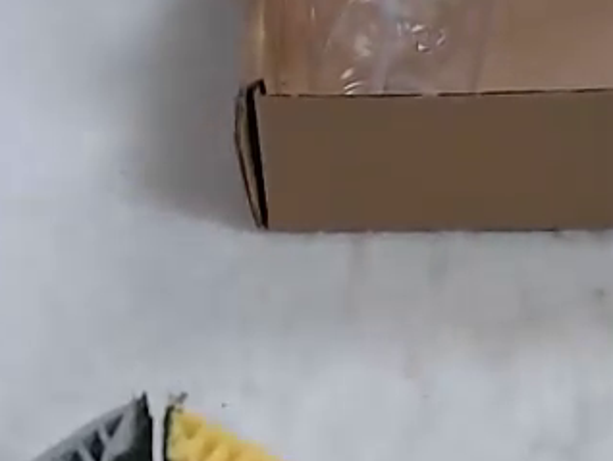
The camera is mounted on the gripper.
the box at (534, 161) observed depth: 20 cm
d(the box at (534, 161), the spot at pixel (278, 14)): 7 cm
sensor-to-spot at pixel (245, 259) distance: 22 cm
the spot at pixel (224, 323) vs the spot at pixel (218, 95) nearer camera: The spot at pixel (224, 323)
